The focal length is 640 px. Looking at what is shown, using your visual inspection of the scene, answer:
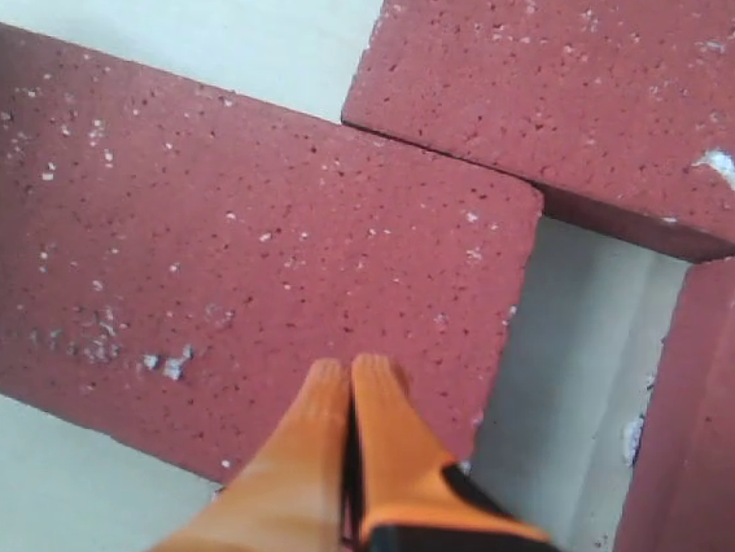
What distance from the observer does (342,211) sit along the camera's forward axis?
20.2 cm

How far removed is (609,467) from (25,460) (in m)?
0.222

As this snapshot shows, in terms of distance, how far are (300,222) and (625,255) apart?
0.121 metres

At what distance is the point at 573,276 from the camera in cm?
23.8

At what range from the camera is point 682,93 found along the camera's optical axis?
19.2 centimetres

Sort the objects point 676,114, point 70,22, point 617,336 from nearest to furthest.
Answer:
point 676,114
point 617,336
point 70,22

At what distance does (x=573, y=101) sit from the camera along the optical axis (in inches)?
7.73

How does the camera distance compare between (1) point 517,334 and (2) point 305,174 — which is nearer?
(2) point 305,174

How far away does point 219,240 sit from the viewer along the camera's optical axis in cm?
20.6

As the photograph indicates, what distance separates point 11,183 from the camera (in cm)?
21.5

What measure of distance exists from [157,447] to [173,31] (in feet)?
0.560

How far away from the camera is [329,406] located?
0.096m

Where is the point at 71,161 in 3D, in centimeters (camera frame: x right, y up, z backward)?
(-10.0, 3.9, -21.3)

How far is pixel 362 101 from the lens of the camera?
205 millimetres

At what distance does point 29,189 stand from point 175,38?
9.5 cm

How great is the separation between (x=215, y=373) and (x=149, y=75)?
0.103 metres

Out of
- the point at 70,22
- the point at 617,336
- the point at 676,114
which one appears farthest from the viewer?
the point at 70,22

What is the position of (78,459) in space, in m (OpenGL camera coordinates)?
(-0.113, -0.071, -0.255)

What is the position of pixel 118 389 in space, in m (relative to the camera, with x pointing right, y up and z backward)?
(-0.079, -0.036, -0.206)

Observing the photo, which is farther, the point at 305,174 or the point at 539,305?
the point at 539,305

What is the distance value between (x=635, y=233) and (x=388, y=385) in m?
0.146

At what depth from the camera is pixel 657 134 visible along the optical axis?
0.192m
